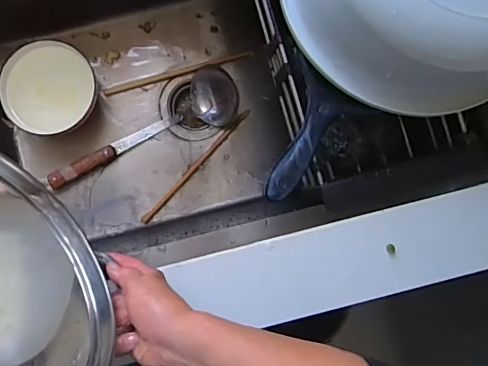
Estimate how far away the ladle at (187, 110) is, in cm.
67.9
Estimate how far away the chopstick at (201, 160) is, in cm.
69.2
